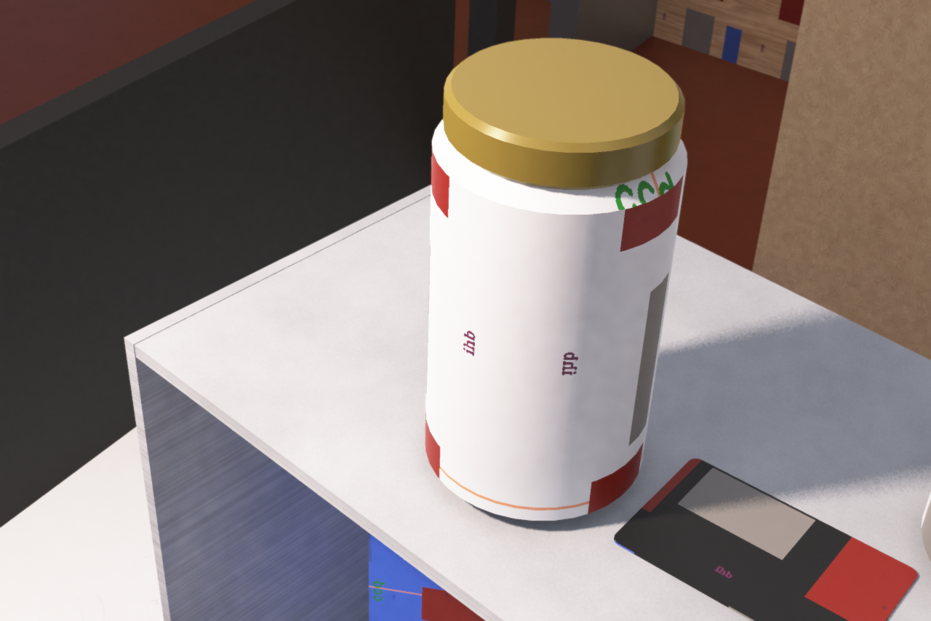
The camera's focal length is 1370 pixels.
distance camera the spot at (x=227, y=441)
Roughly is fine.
60 centimeters
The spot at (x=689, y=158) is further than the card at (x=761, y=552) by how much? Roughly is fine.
255 centimeters
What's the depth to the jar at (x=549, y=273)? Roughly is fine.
39 centimeters
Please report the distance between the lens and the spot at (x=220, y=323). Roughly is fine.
54 centimeters
